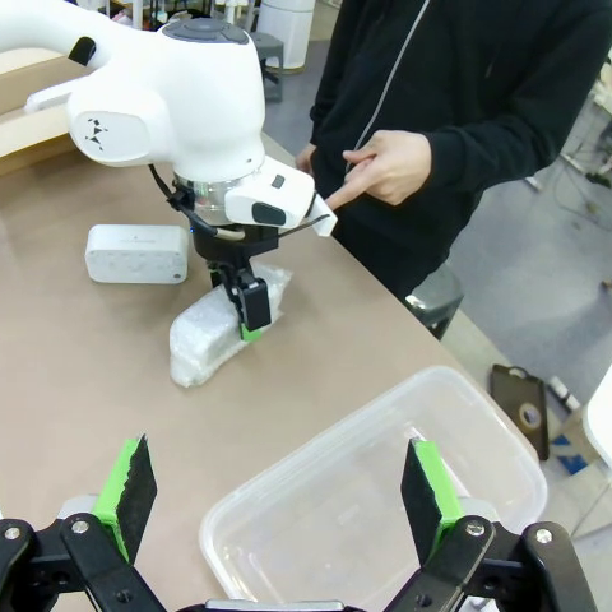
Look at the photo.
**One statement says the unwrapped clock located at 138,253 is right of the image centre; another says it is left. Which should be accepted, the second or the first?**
the second

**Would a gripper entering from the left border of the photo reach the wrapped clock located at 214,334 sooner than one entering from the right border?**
yes

